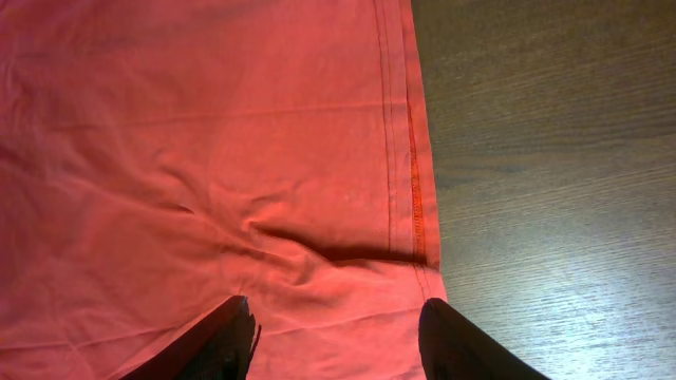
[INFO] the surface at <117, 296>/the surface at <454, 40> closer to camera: the surface at <454, 40>
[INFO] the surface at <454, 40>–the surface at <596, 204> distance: 17 cm
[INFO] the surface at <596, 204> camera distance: 26 cm
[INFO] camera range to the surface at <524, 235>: 27 cm
